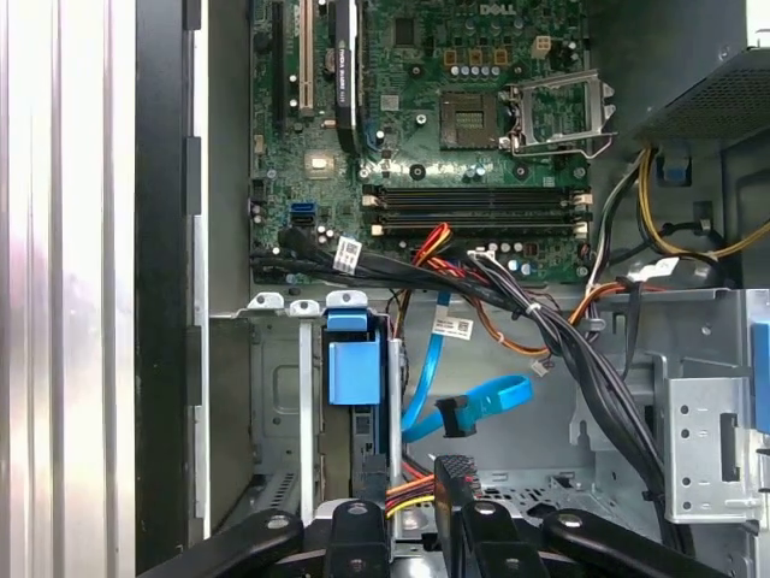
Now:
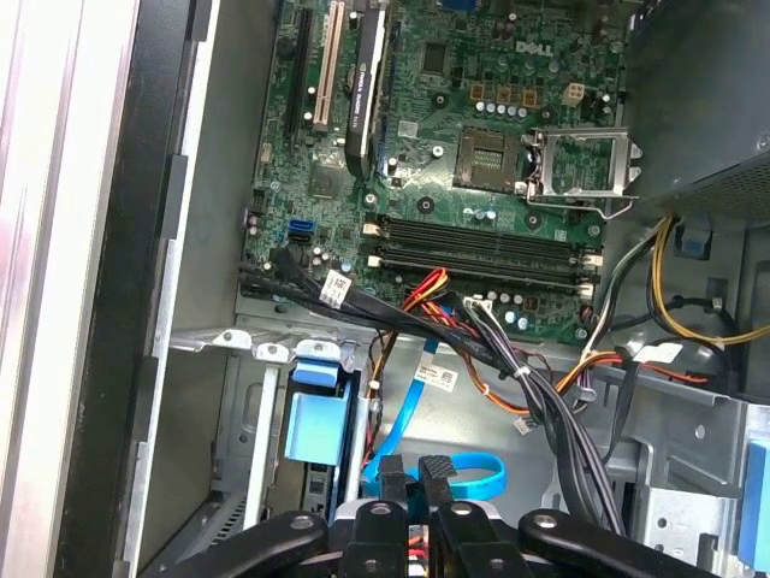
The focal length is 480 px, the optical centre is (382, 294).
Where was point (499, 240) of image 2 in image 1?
[492, 194]
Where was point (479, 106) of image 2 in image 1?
[454, 71]
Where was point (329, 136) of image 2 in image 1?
[315, 120]
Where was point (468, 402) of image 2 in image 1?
[486, 352]
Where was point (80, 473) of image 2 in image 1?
[145, 441]
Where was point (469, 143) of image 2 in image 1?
[450, 108]
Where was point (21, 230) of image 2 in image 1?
[32, 254]
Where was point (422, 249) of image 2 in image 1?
[420, 213]
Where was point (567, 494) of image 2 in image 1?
[594, 409]
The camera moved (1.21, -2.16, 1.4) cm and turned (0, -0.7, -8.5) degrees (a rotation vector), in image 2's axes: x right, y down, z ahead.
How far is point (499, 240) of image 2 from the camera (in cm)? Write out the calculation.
In image 1: (492, 194)
Lens distortion: small
With the camera's turn undone = (492, 194) rotated by (0, 0.7, 8.5) degrees = (512, 212)
Shift in y = 212 - 240 = -28 px
Pixels from centre = 212 - 294 = -82 px
Depth = (focal length * move down - pixels from centre * move ahead) / shift = (480 * (-2.16) - (-82) * 1.4) / (-28) = (-1036.8 - (-114.8)) / (-28) = -922 / (-28) = 32.9 cm
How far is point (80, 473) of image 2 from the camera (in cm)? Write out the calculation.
In image 1: (145, 441)
Lens distortion: small
With the camera's turn undone = (145, 441) rotated by (0, 0.7, 8.5) degrees = (133, 404)
Shift in y = 404 - 473 = -69 px
Pixels from centre = 404 - 294 = 110 px
Depth = (focal length * move down - pixels from centre * move ahead) / shift = (480 * (-2.16) - 110 * 1.4) / (-69) = (-1036.8 - 154) / (-69) = -1190.8 / (-69) = 17.3 cm
